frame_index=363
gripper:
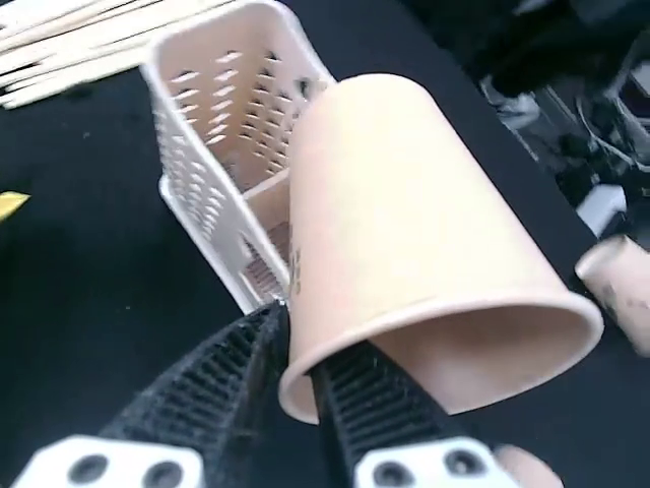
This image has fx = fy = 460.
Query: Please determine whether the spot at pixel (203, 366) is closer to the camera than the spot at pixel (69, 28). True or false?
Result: True
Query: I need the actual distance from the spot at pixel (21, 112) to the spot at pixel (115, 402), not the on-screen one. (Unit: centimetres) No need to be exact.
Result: Around 22cm
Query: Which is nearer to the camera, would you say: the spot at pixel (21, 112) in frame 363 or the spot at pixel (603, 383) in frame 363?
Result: The spot at pixel (21, 112) in frame 363
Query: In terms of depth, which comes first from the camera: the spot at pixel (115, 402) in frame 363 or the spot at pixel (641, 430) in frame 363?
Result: The spot at pixel (115, 402) in frame 363
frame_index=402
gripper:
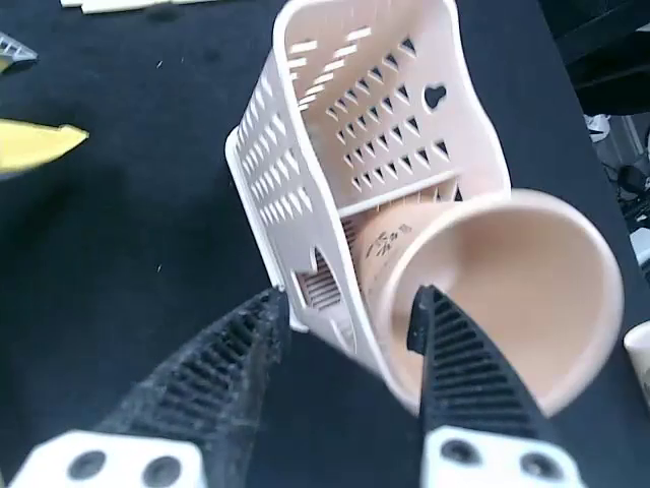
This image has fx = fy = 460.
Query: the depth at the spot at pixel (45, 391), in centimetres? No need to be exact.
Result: Around 27cm
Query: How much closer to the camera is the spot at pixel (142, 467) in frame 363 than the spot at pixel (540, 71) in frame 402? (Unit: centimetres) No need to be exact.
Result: 33cm
